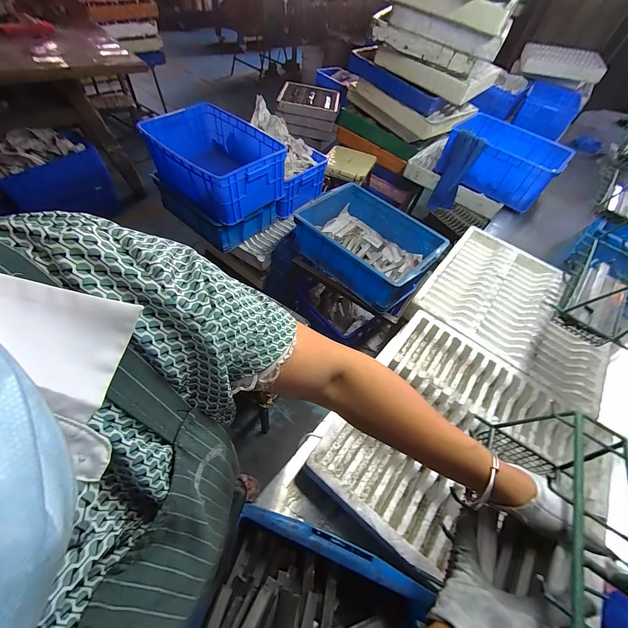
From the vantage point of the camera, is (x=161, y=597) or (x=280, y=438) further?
(x=280, y=438)

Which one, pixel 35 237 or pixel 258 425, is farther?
pixel 258 425

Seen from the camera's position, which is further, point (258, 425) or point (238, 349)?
point (258, 425)

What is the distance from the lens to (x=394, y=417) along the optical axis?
0.32 metres

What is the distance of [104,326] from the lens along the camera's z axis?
0.564 feet

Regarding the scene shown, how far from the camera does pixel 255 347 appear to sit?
25.0 cm

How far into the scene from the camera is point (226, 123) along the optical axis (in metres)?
1.22

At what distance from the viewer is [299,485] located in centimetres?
63.4

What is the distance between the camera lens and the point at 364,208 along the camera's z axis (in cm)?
120.1

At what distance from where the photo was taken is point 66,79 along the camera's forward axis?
1.47 metres

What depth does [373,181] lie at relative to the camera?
1.81 m

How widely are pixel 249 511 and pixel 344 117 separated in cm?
210.8

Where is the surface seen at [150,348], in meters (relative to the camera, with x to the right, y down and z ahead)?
(-0.108, 0.023, 0.188)

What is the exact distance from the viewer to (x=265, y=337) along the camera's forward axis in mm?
257

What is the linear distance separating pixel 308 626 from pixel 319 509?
0.552ft

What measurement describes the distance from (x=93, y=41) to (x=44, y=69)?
1.065 ft

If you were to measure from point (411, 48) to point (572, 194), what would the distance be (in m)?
1.18

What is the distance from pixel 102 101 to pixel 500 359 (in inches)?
108.50

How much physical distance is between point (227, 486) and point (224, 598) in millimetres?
308

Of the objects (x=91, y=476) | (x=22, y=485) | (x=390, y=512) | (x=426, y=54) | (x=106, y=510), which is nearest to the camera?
(x=22, y=485)

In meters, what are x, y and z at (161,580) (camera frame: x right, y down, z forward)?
(-0.111, 0.194, 0.208)

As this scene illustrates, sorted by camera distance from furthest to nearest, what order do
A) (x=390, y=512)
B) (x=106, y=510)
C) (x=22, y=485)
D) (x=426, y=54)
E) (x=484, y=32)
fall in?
(x=426, y=54) > (x=484, y=32) > (x=390, y=512) > (x=106, y=510) > (x=22, y=485)

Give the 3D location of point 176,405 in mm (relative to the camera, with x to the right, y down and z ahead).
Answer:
(-106, 70, 220)
